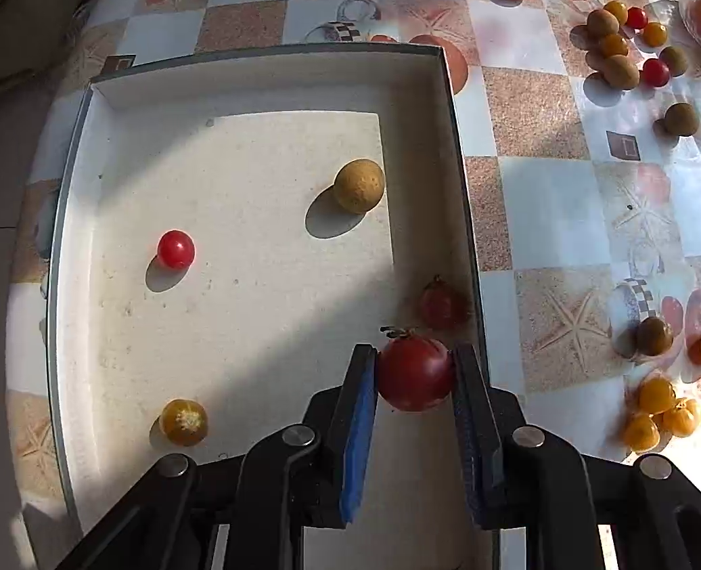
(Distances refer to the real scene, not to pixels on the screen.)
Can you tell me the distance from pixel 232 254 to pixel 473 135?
5.86 inches

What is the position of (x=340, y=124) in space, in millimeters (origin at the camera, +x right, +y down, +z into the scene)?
(-7, -89, 220)

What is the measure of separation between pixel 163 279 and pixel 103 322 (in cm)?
4.6

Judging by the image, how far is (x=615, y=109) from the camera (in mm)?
223

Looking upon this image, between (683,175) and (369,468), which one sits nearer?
(369,468)

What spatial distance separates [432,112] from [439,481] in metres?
0.198

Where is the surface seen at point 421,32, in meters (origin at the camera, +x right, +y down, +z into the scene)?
(0.042, -0.164, 0.234)

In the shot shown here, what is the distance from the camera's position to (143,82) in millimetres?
202

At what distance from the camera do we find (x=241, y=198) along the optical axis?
8.39 inches

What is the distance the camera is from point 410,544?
0.184m

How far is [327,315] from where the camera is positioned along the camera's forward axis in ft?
0.664

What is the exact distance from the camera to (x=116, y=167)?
0.219 metres

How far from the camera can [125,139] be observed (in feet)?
0.728

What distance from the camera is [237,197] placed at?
21.3 centimetres

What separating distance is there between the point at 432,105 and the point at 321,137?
6.5cm

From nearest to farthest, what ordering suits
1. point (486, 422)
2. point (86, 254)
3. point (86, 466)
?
point (486, 422), point (86, 466), point (86, 254)

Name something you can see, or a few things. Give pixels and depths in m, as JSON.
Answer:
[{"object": "tomato", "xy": [415, 373], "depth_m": 0.111}, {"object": "tray", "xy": [73, 221], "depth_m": 0.193}]

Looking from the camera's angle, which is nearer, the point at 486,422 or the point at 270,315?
the point at 486,422
